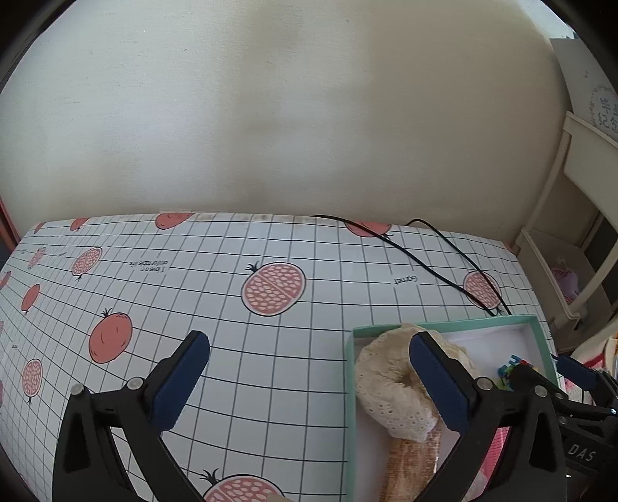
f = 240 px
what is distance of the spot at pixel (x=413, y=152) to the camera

30.3 centimeters.

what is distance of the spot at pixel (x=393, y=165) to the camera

32.5 centimeters.

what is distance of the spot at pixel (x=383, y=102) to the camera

25.6 centimeters.

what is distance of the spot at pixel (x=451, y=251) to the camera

28.8 centimeters.

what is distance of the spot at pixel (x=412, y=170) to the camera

32.5 centimeters.

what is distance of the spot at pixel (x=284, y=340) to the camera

20.3 centimeters.

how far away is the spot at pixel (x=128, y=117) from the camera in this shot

26.8 centimeters.

